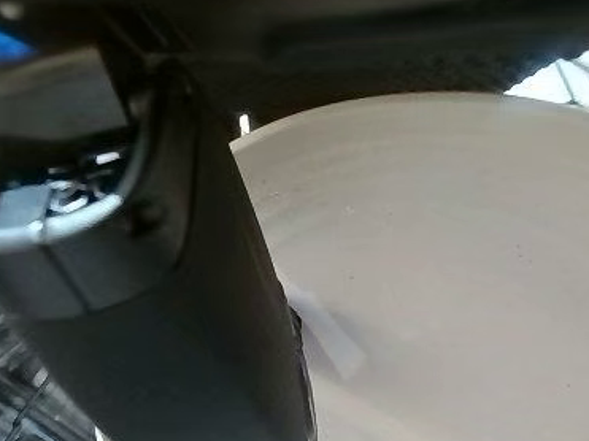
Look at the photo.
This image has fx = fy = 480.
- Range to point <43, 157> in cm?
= 5.6
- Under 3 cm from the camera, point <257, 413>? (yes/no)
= No
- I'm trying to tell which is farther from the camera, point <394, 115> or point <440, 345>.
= point <440, 345>
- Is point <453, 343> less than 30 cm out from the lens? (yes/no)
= Yes
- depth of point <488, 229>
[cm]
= 12.0
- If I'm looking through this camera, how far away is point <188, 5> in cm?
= 5.4
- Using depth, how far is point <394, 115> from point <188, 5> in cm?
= 6.0
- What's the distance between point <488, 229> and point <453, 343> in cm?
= 3.6
